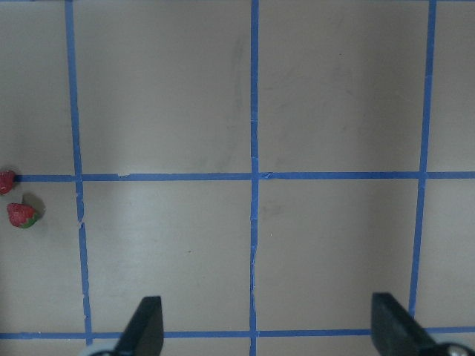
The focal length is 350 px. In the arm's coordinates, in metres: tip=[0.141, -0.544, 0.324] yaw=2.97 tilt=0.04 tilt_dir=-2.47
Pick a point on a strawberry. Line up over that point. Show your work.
Strawberry: at (22, 215)
Going straight down, the gripper lands at: (244, 202)
Gap right in the image: about -0.291 m
Gap up in the image: about -0.005 m
Image right, in the arm's axes = (cos(yaw), sin(yaw)) = (cos(2.97), sin(2.97)) = (-0.985, 0.171)
Image up, in the arm's axes = (-sin(yaw), cos(yaw)) = (-0.171, -0.985)
Move = gap right * image right + gap up * image up = -0.291 * (-0.985, 0.171) + (-0.005) * (-0.171, -0.985) = (0.287, -0.045) m
New position = tip + move = (0.141, -0.544) + (0.287, -0.045) = (0.428, -0.589) m
Distance to move = sqrt(0.287^2 + (-0.045)^2) = 0.291 m
Lined up before the move (within 0.02 m)? 0.291 >= 0.02, so no
